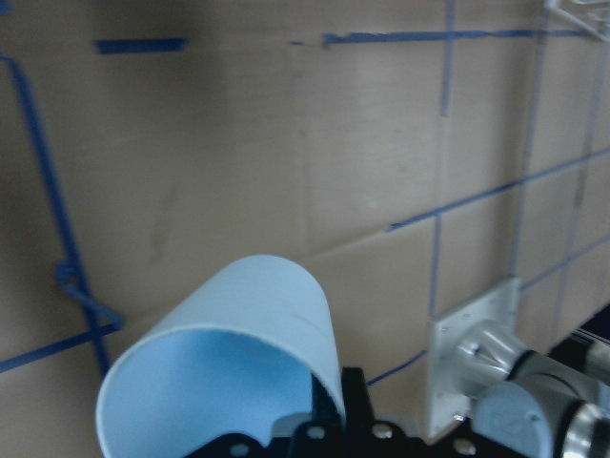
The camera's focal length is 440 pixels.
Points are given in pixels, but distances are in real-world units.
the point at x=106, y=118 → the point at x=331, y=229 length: 11.1 inches
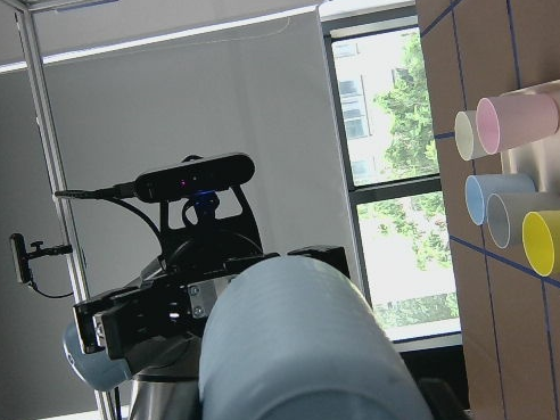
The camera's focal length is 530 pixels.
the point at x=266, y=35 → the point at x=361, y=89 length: 20.4 inches
